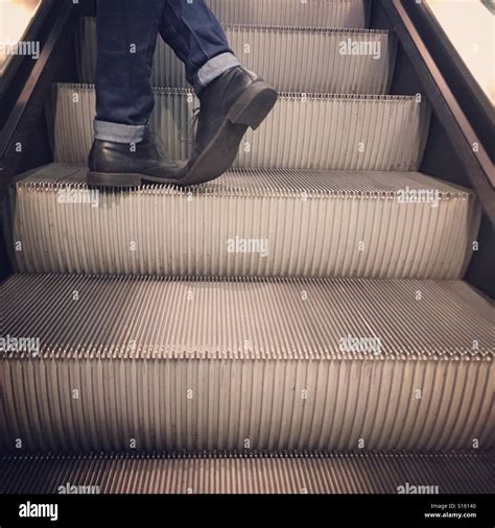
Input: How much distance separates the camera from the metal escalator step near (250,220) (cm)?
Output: About 141.7 cm.
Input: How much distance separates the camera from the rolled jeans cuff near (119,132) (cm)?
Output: About 141.6 cm.
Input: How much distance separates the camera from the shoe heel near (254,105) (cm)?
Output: About 135.9 cm.
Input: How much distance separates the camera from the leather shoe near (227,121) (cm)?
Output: About 137.8 cm.
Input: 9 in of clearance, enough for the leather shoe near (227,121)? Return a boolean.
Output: True
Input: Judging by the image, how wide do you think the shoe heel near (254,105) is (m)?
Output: About 0.066 m.
